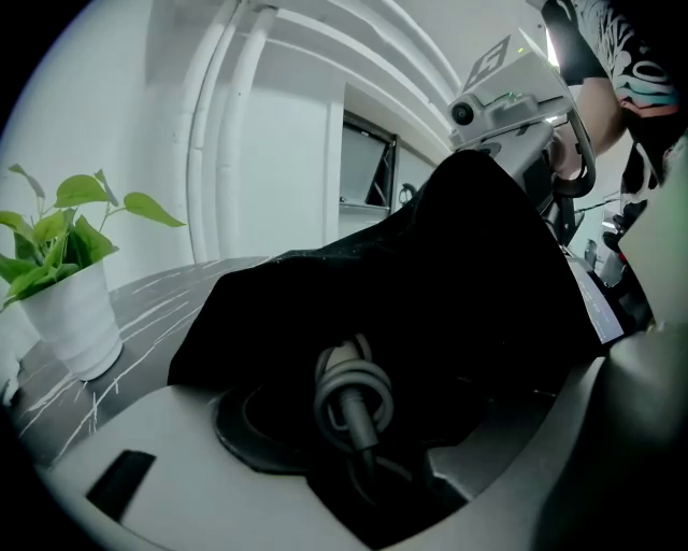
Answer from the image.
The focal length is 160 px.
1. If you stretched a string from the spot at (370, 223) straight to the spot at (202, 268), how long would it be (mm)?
roughly 1594 millimetres
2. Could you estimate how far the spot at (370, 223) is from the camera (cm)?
It's about 169.3 centimetres away.
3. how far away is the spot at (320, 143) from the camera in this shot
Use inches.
Estimated at 31.6 inches.
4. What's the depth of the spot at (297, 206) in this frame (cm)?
Maybe 85.4 centimetres.
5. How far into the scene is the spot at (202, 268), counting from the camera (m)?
Roughly 0.322 metres.
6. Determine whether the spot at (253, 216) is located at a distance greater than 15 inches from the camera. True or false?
true
